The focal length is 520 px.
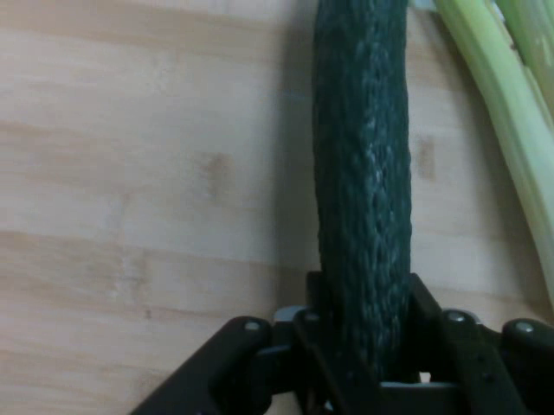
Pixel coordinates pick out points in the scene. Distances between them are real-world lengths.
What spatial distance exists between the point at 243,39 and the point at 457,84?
0.11m

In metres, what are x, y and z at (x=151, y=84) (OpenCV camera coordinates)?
(-0.059, -0.058, 0.249)

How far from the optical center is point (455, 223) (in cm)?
23.9

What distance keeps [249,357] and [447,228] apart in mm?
144

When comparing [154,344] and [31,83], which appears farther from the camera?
[31,83]

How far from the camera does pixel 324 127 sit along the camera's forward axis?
0.519 feet

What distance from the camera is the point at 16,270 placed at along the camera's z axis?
8.69 inches

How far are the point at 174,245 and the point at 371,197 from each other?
0.11 m

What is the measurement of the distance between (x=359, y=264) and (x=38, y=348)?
14.2 centimetres

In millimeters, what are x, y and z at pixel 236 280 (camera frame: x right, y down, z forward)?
(-18, 32, 226)

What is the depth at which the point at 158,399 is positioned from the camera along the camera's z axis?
0.10m

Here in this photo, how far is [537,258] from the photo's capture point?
0.24 m

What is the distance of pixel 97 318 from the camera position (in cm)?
21.8

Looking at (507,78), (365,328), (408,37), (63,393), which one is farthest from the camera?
(408,37)

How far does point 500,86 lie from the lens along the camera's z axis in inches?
9.38

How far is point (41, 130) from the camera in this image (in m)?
0.24

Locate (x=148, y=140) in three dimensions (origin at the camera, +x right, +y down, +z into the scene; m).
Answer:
(-0.059, -0.031, 0.241)

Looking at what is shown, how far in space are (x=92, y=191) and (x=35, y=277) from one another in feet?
0.14

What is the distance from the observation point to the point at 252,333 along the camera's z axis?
5.13 inches

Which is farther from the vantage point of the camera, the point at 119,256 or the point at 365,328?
the point at 119,256

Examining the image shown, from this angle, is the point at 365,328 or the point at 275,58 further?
the point at 275,58

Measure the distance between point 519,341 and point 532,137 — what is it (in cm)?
12.2

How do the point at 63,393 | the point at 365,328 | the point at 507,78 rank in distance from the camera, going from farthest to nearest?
the point at 507,78 > the point at 63,393 > the point at 365,328
